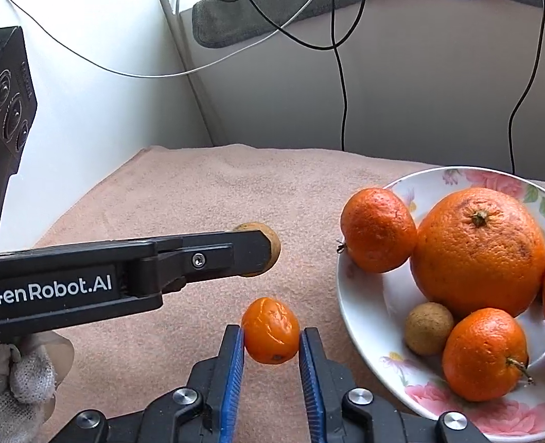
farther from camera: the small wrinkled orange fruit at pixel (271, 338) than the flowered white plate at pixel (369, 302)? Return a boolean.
false

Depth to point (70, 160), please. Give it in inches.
13.7 inches

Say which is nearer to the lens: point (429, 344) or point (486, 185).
point (429, 344)

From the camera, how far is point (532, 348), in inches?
4.5 inches

